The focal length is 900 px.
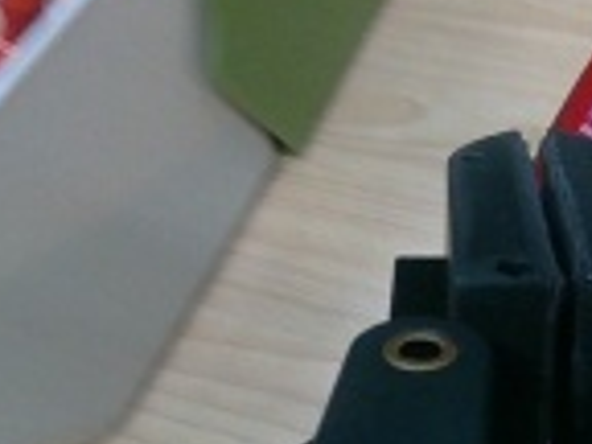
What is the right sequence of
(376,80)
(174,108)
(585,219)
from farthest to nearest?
(376,80) → (174,108) → (585,219)

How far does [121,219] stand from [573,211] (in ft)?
0.498

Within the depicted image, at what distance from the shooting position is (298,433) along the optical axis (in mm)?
244

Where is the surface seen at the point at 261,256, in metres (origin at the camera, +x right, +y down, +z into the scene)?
(-0.010, 0.010, 0.280)

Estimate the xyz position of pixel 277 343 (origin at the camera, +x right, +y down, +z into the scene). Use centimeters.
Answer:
(-0.4, 3.4, 26.1)

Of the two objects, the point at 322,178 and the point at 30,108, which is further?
the point at 322,178

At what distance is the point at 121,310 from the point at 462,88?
0.142 meters

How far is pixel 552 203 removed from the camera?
0.098m

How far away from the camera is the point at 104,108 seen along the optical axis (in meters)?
0.205

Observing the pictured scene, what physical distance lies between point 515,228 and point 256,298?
18.7 centimetres

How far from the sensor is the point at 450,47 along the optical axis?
12.62 inches

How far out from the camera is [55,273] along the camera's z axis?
8.10 inches

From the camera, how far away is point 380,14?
0.337 metres

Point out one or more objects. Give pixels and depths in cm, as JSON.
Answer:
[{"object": "box", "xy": [84, 174], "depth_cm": 20.6}]

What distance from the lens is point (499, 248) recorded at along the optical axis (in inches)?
3.33

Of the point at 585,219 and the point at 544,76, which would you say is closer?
the point at 585,219

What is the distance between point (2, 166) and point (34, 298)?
0.035m

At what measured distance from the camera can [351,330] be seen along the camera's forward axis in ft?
0.850
